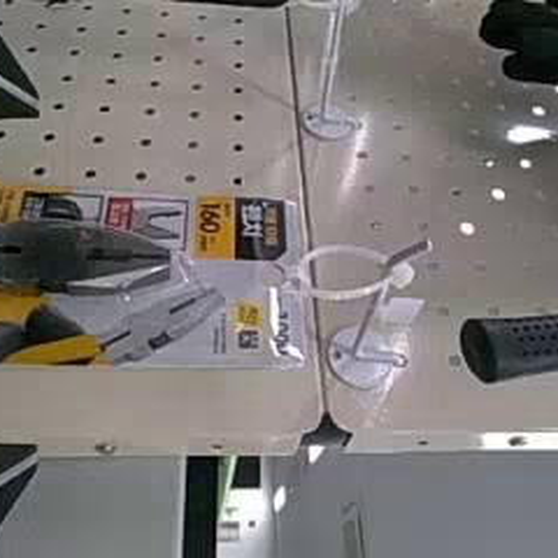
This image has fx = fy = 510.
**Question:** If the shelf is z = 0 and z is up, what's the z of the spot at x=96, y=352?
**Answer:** 76 mm.

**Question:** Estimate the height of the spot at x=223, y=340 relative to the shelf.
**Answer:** 75 mm.

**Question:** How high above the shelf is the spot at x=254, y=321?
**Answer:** 75 mm.

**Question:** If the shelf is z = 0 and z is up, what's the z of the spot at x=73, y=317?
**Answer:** 77 mm.

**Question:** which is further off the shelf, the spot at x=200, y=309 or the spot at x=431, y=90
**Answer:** The spot at x=200, y=309.

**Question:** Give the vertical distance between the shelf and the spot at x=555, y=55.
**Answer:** 83 mm.

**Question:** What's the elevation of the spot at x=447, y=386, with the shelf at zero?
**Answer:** 0 mm.

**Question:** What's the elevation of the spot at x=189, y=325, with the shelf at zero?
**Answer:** 76 mm.

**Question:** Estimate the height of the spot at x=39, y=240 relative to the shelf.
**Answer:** 89 mm.

